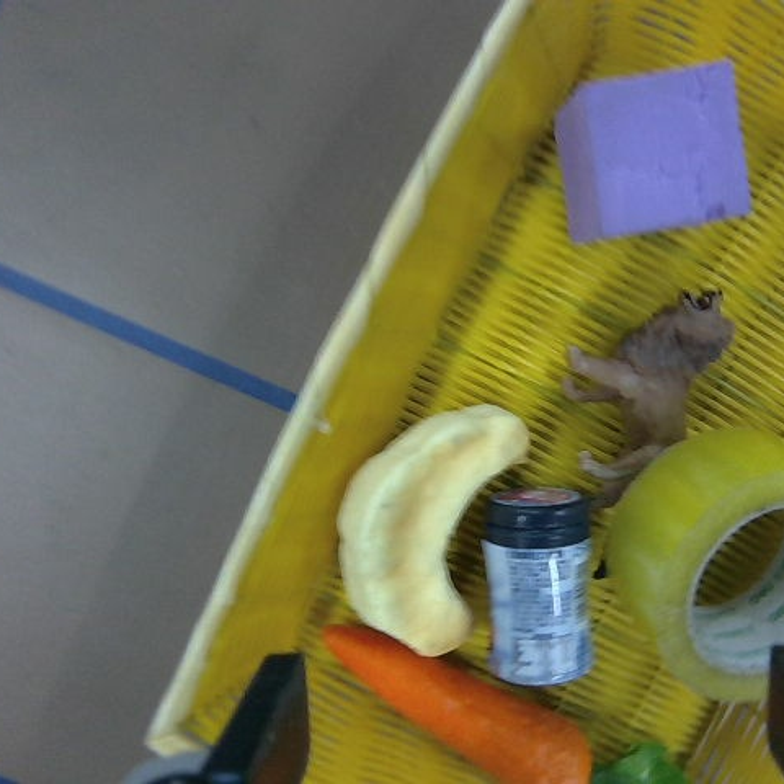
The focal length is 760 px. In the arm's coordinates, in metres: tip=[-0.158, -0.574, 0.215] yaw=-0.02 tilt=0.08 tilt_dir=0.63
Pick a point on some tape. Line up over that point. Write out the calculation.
Tape: at (747, 547)
Going straight down, the gripper lands at: (480, 499)
Error right in the picture ≈ 0.137 m
Error up in the picture ≈ -0.035 m
Picture right, in the arm's axes = (cos(yaw), sin(yaw)) = (cos(-0.02), sin(-0.02)) = (1.000, -0.020)
Picture up, in the arm's axes = (-sin(yaw), cos(yaw)) = (0.020, 1.000)
Move = error right · picture right + error up · picture up = 0.137 · (1.000, -0.020) + (-0.035) · (0.020, 1.000) = (0.136, -0.038) m
New position = tip + move = (-0.158, -0.574) + (0.136, -0.038) = (-0.022, -0.612) m
Distance to move = √(0.136² + (-0.038)²) = 0.141 m
Already lined up (within 0.02 m)? 0.141 ≥ 0.02, so no
